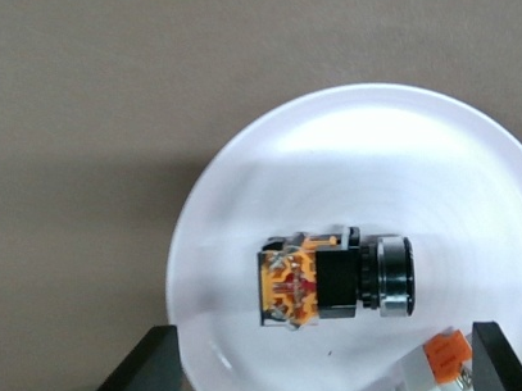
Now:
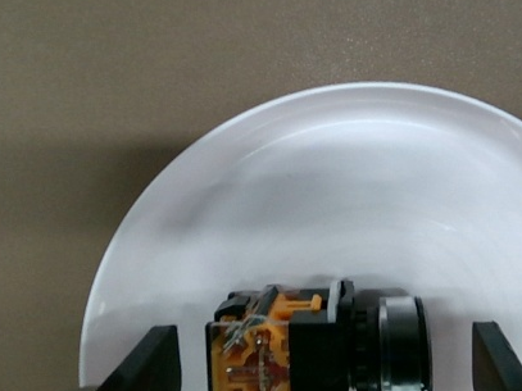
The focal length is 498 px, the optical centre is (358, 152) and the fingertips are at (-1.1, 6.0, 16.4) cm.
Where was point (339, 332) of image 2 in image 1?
[350, 258]
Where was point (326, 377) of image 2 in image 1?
[341, 289]
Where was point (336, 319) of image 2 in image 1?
[348, 248]
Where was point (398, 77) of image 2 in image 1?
[390, 79]
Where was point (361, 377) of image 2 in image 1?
[365, 289]
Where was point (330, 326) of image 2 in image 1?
[344, 253]
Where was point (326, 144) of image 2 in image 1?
[336, 130]
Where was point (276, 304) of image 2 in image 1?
[304, 242]
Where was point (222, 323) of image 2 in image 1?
[268, 252]
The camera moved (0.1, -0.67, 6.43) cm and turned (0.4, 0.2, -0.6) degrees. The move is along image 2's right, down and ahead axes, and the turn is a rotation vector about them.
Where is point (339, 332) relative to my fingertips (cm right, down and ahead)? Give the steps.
In image 1: (350, 258)
Lens distortion: small
With the camera's turn undone = (350, 258) rotated by (-0.4, -0.2, 0.6) degrees = (347, 262)
Shift in y = 262 − 332 = -70 px
Pixels from centre = 262 − 152 = 110 px
Depth = (focal length × move down − pixels from centre × move ahead) ÷ shift = (498 × (-0.67) − 110 × 6.43) ÷ (-70) = (-333.66 − 707.3) ÷ (-70) = -1040.96 ÷ (-70) = 14.9 cm
Right of the camera = (x − centre x) × depth ÷ focal length = (339 − 358) × 14.9 ÷ 498 = -0.6 cm
Down from the camera = (y − centre y) × depth ÷ focal length = (332 − 152) × 14.9 ÷ 498 = 5.4 cm
From the fingertips = (right, down, depth) − fingertips = (-0.6, 5.4, 14.9) − (-1.1, 6.0, 16.4) = (0.5, -0.6, -1.5) cm
Between the fingers? yes
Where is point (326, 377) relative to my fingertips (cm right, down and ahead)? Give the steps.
In image 1: (341, 289)
Lens distortion: small
With the camera's turn undone = (341, 289) rotated by (-0.4, -0.2, 0.6) degrees = (338, 293)
Shift in y = 293 − 377 = -84 px
Pixels from centre = 293 − 152 = 141 px
Depth = (focal length × move down − pixels from centre × move ahead) ÷ shift = (498 × (-0.67) − 141 × 6.43) ÷ (-84) = (-333.66 − 906.63) ÷ (-84) = -1240.29 ÷ (-84) = 14.8 cm
Right of the camera = (x − centre x) × depth ÷ focal length = (326 − 358) × 14.8 ÷ 498 = -1.0 cm
Down from the camera = (y − centre y) × depth ÷ focal length = (377 − 152) × 14.8 ÷ 498 = 6.7 cm
From the fingertips = (right, down, depth) − fingertips = (-1.0, 6.7, 14.8) − (-1.1, 6.0, 16.4) = (0.1, 0.7, -1.6) cm
Between the fingers? yes
